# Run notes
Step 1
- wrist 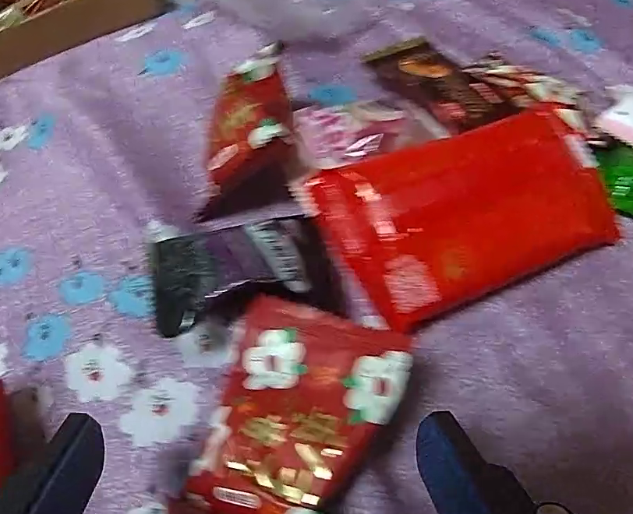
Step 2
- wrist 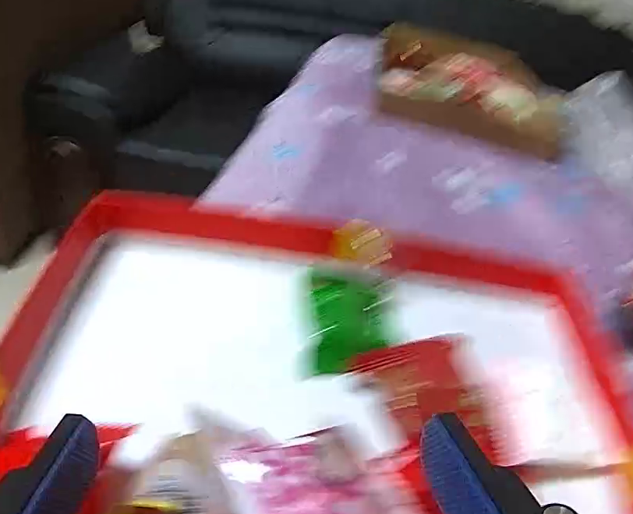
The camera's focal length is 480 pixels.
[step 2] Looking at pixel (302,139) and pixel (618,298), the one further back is pixel (302,139).
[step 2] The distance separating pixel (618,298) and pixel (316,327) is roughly 0.226 m.
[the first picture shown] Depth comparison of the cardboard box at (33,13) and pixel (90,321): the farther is the cardboard box at (33,13).
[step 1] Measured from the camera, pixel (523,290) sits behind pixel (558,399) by 0.023 m.
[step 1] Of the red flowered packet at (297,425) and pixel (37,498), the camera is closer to pixel (37,498).
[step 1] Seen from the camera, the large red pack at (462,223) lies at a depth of 0.148 m.
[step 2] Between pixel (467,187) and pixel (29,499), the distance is 0.359 m.
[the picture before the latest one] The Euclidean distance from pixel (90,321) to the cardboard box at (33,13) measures 0.282 m.
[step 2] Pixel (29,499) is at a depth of 0.065 m.
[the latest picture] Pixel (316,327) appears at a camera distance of 0.206 m.
